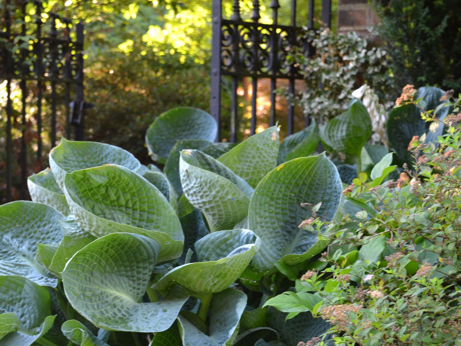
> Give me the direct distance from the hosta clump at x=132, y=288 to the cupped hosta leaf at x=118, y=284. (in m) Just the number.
0.04
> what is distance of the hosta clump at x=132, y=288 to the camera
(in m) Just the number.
2.22
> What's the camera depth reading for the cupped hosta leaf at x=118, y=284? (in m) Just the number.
2.20
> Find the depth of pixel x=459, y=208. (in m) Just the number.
2.09
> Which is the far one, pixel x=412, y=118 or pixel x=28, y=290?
pixel x=412, y=118
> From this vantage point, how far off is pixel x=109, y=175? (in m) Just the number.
2.25
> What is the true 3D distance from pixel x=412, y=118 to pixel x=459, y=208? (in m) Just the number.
0.72
